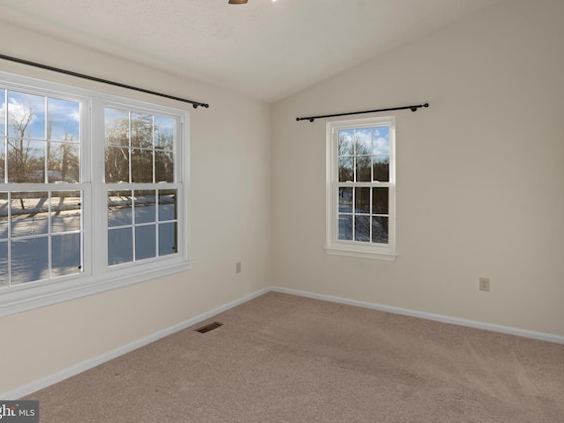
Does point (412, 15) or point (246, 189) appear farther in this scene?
point (246, 189)

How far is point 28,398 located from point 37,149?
5.49ft

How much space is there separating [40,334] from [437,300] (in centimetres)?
349

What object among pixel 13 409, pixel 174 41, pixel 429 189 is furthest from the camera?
pixel 429 189

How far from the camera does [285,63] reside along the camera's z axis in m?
3.87

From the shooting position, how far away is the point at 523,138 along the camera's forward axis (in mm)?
3369

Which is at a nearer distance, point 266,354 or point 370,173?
point 266,354

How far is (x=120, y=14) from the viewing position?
8.43 feet

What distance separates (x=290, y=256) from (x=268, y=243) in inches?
13.7

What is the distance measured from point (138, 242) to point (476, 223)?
125 inches

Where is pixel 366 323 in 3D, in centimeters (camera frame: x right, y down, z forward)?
(85, 113, 378)

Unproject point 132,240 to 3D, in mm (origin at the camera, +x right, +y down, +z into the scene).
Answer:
(-1300, 250, 3287)

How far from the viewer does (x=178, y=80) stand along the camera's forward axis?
11.8ft

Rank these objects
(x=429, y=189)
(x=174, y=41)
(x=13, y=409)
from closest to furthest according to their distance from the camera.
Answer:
(x=13, y=409)
(x=174, y=41)
(x=429, y=189)

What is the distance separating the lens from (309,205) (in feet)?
15.2

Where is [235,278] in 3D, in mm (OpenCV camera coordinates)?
(-541, 783, 4380)

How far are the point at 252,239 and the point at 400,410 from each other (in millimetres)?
2733

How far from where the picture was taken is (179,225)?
3.70 m

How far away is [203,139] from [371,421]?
2.91 meters

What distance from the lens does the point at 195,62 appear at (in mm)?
3422

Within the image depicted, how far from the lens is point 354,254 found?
435 cm

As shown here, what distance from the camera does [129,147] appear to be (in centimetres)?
324

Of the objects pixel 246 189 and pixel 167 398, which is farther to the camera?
pixel 246 189
